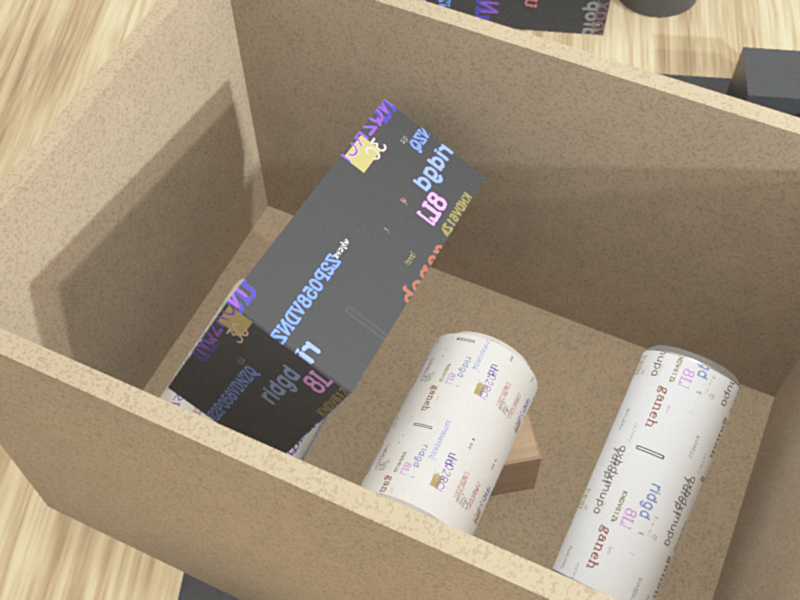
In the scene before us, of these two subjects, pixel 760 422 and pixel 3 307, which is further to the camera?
pixel 760 422

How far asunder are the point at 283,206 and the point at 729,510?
1.155ft

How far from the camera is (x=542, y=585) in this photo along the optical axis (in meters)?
0.365

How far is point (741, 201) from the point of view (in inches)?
20.79

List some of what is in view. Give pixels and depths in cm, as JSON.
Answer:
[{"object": "can", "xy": [649, 474], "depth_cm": 51.8}]

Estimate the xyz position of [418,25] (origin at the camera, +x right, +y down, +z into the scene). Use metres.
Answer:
(0.009, -0.140, 0.530)

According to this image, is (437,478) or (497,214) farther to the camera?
(497,214)

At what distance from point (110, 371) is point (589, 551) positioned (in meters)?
0.289

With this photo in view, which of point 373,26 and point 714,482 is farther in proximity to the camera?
point 714,482

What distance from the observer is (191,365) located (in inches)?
19.61

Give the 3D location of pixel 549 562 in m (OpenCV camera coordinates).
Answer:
(0.085, 0.149, 0.592)

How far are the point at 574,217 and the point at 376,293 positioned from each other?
16.2 cm

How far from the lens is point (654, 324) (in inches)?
25.32

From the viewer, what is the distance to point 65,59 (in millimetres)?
819

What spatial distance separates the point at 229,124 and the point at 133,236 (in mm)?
102

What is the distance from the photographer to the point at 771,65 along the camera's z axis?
29.20 inches

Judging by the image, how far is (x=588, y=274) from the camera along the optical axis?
632 millimetres

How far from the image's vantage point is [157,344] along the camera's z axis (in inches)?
25.58
